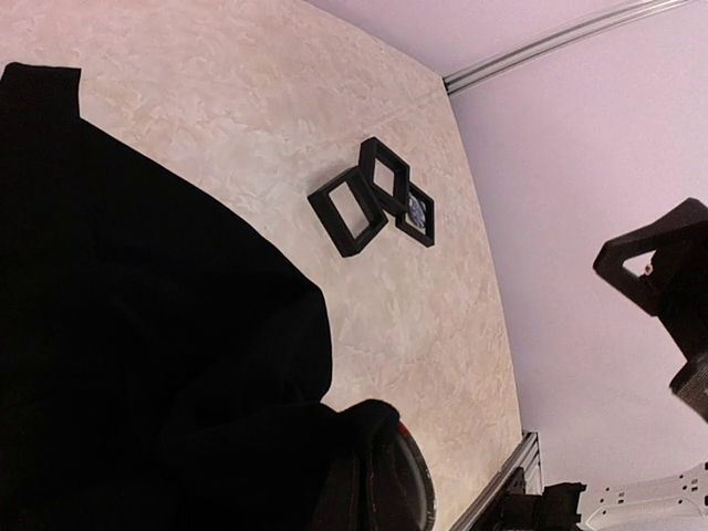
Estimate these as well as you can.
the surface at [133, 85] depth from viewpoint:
24 cm.
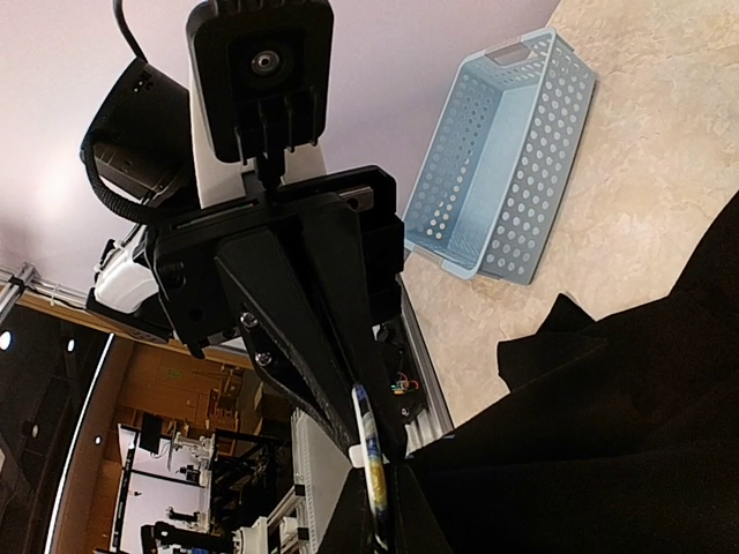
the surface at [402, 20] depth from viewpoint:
50 cm.
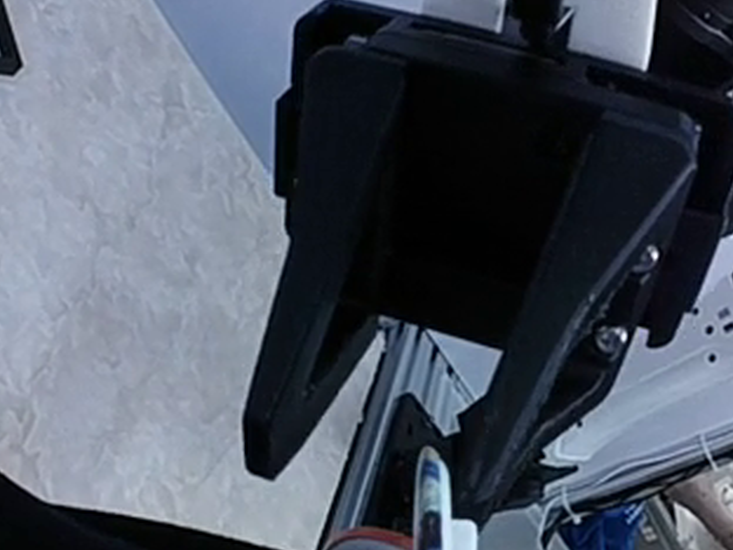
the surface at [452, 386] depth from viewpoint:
85 cm.
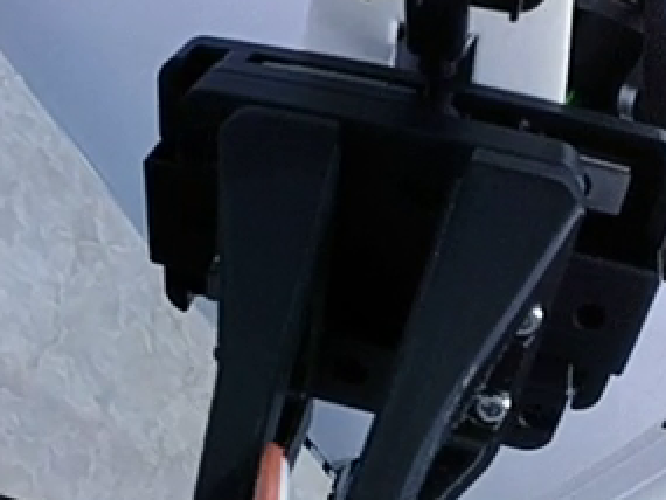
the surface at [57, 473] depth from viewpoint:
44 cm.
